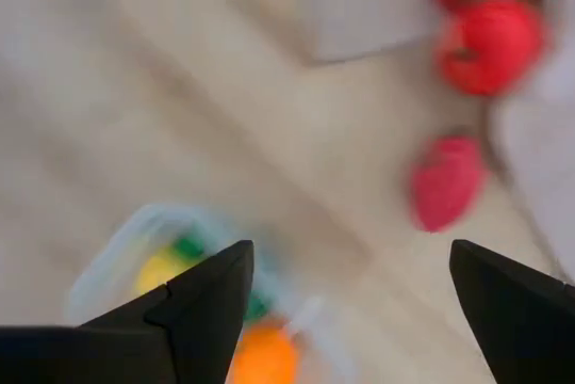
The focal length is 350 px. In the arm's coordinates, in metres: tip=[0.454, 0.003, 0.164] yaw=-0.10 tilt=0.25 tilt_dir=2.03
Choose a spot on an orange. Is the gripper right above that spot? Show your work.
Orange: pixel (267, 356)
Where the gripper would land: (367, 187)
Gap right in the image ≈ -0.071 m
Gap up in the image ≈ -0.125 m
Image right, in the arm's axes = (cos(yaw), sin(yaw)) = (cos(-0.10), sin(-0.10)) = (0.995, -0.100)
Image up, in the arm's axes = (-sin(yaw), cos(yaw)) = (0.100, 0.995)
Move = gap right × image right + gap up × image up = -0.071 × (0.995, -0.100) + (-0.125) × (0.100, 0.995) = (-0.083, -0.117) m
Target = tip + move = (0.454, 0.003) + (-0.083, -0.117) = (0.371, -0.114) m
Length of the move = √((-0.083)² + (-0.117)²) = 0.143 m
Lined up (within 0.02 m)? 0.143 ≥ 0.02, so no
